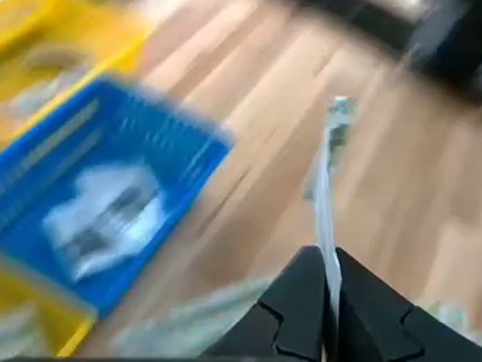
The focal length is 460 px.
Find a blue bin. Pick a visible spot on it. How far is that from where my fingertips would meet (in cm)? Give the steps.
Where the fingertips would meet: pixel (324, 276), depth ≈ 11.0 cm
Blue bin: pixel (114, 123), depth ≈ 36.1 cm
Ahead = object depth - fingertip depth = 36.1 - 11.0 = 25.1 cm
Right of the fingertips ≈ -14.3 cm
Down from the fingertips ≈ -7.7 cm
Distance = √(ahead² + right² + down²) = √(25.1² + (-14.3)² + (-7.7)²) = 29.9 cm
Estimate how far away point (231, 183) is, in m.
0.384
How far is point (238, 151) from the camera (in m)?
0.406
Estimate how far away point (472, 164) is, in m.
0.474
